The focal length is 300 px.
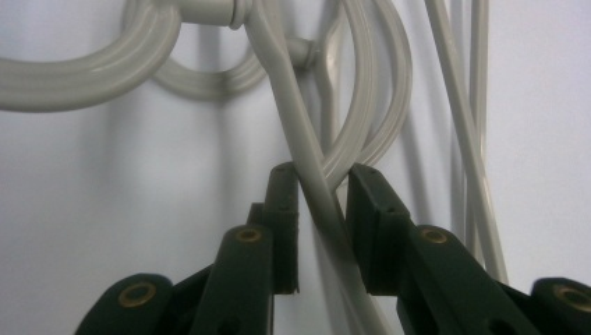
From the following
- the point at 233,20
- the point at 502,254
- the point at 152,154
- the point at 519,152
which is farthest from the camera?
the point at 519,152

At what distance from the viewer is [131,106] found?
12.2 centimetres

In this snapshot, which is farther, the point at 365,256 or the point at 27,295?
the point at 27,295

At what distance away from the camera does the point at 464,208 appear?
0.580 feet

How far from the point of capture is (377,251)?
0.076 metres

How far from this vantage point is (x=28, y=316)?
4.04 inches

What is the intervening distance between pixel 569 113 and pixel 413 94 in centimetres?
14.7

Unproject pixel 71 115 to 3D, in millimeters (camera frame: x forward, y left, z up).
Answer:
(115, 85, 20)

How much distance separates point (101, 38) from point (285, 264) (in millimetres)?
117

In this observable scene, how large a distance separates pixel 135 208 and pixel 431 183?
14.9cm

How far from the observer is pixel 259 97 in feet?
0.465

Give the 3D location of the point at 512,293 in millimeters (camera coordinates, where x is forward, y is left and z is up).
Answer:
(62, -45, -26)

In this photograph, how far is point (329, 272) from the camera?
14.1 centimetres

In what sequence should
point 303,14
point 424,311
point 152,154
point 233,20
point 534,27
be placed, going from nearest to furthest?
1. point 424,311
2. point 233,20
3. point 152,154
4. point 303,14
5. point 534,27

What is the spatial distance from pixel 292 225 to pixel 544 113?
0.235 m

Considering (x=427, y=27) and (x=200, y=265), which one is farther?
(x=427, y=27)

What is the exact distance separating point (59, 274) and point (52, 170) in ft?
0.122

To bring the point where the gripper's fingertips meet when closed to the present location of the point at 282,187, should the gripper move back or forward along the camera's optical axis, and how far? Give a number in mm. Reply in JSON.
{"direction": "back", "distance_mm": 27}

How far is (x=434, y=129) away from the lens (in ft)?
0.580

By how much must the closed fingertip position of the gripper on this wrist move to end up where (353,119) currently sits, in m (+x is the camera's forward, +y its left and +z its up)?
(0.008, -0.014, 0.026)

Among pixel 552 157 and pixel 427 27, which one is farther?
pixel 552 157

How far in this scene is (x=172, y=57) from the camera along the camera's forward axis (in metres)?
0.129

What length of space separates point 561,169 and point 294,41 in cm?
21.2

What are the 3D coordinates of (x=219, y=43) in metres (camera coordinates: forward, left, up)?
(0.138, 0.034, 0.056)

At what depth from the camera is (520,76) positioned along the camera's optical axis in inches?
8.35

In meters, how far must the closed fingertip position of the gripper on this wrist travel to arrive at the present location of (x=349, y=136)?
0.022

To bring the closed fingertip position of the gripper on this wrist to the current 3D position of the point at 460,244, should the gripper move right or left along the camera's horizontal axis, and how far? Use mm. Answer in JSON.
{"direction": "right", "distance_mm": 28}
